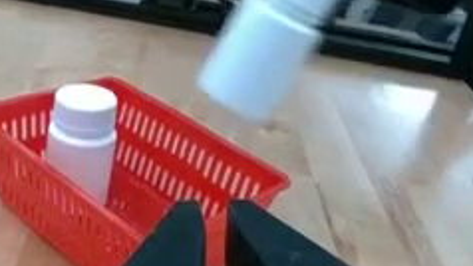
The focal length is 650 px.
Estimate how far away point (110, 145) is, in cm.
37.3
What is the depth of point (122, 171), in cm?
43.7
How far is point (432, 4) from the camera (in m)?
0.352
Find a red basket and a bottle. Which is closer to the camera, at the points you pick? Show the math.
Red basket: at (177, 163), depth: about 41.2 cm
Bottle: at (80, 133), depth: about 35.8 cm
Comparison: 35.8 < 41.2
Answer: bottle
